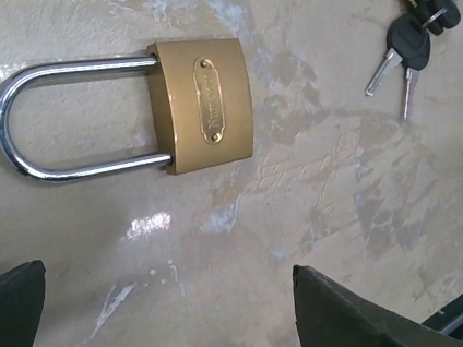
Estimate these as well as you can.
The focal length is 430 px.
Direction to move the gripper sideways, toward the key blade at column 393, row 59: right.
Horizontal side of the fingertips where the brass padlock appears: right
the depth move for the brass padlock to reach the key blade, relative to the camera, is farther
